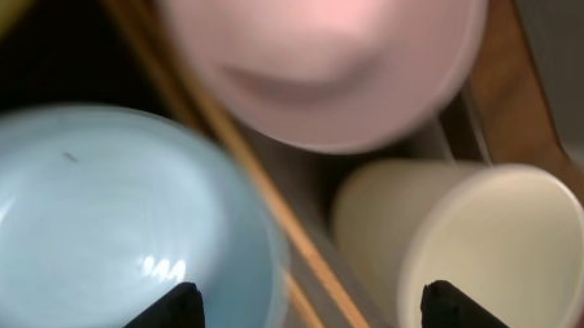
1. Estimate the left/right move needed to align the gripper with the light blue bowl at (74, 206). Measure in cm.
9.3 to the left
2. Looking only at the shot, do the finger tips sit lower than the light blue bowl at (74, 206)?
yes
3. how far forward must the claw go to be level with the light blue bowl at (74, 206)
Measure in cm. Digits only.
7.0
